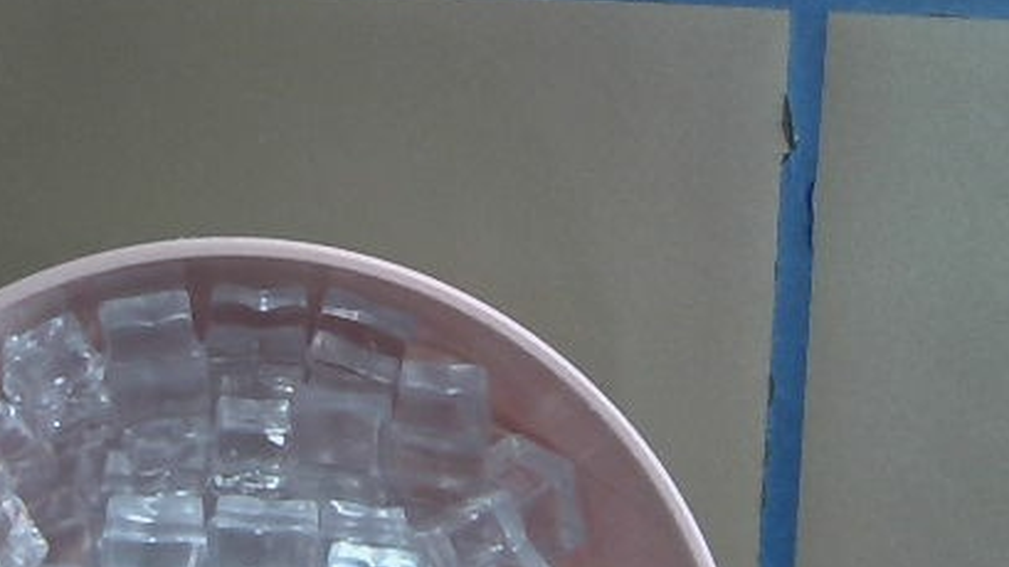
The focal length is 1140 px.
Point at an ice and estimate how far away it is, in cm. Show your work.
Location: (265, 543)
Edges: (209, 554), (320, 562)
Size in the image = √((320 − 209)² + (562 − 554)²) = 111 px
Actual size ≈ 2.5 cm
Depth = focal length × actual size / size in the image = 1140 × 2.5 / 111 = 25.7 cm
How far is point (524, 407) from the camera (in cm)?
26.5
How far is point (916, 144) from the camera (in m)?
0.317
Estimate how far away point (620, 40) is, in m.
0.316
